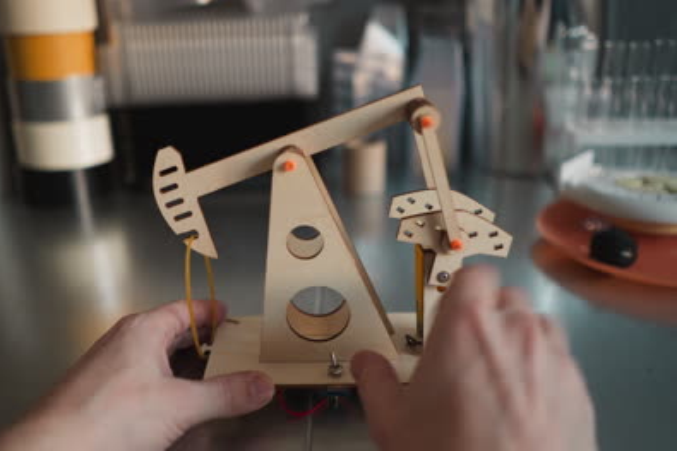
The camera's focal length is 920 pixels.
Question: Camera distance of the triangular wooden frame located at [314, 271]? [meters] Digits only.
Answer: 0.561

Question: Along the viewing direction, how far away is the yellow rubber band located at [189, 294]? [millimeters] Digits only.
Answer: 596

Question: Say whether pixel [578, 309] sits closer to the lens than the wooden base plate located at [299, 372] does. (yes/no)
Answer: no

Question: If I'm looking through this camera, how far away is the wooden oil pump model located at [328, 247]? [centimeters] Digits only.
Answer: 55.5

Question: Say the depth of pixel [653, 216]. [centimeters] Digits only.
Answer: 69.1

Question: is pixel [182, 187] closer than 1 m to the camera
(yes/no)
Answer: yes

